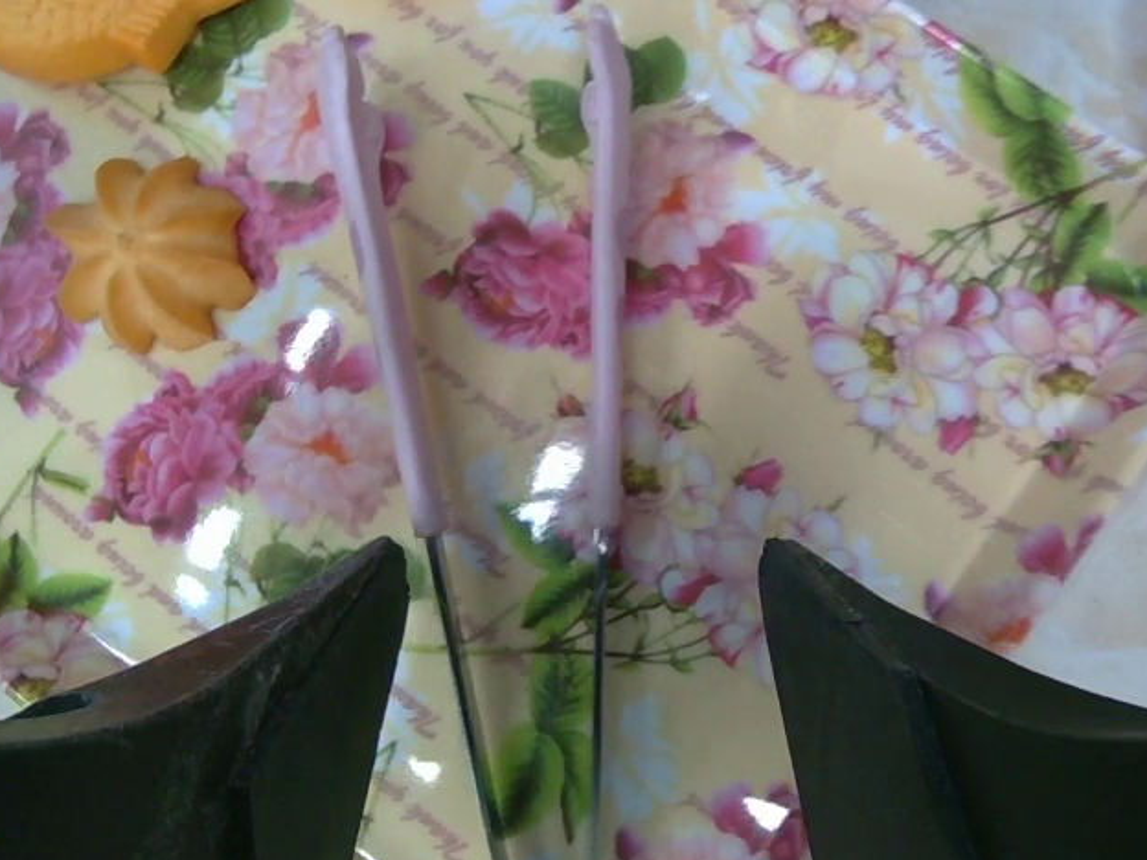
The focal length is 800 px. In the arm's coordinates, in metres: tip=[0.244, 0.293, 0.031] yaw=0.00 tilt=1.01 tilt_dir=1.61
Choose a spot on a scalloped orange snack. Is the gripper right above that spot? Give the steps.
Scalloped orange snack: pixel (157, 274)
Spot straight below the gripper: (593, 556)
Offset right in the picture ≈ -0.089 m
Offset up in the picture ≈ 0.056 m
Picture right, in the arm's axes = (cos(yaw), sin(yaw)) = (cos(0.00), sin(0.00)) = (1.000, 0.000)
Picture up, in the arm's axes = (-sin(yaw), cos(yaw)) = (0.000, 1.000)
Move = offset right × picture right + offset up × picture up = -0.089 × (1.000, 0.000) + 0.056 × (0.000, 1.000) = (-0.089, 0.056) m
Target = tip + move = (0.244, 0.293) + (-0.089, 0.056) = (0.155, 0.349) m
Distance to move = √((-0.089)² + 0.056²) = 0.105 m
Lined up (within 0.02 m)? 0.105 ≥ 0.02, so no
